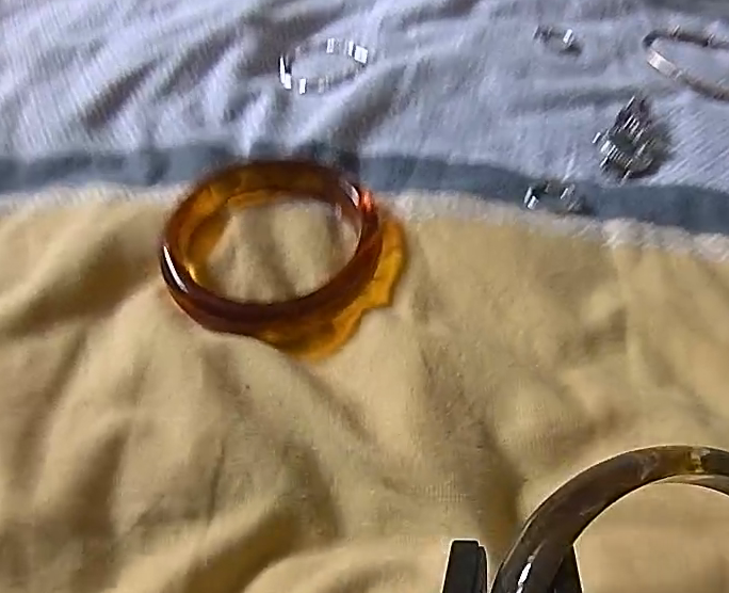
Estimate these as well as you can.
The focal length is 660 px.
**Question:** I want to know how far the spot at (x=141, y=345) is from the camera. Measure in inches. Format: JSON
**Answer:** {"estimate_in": 8}

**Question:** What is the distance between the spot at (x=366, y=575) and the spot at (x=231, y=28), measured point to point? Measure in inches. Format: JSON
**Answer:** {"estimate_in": 11}

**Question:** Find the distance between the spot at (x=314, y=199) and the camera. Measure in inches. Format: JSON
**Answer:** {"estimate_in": 9}

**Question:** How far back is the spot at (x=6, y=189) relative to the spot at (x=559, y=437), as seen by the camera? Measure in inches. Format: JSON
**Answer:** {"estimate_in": 4}

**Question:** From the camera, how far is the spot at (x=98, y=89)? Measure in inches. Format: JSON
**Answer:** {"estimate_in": 12}

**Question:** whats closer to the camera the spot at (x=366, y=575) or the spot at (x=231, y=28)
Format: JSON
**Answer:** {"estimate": "spot at (x=366, y=575)"}

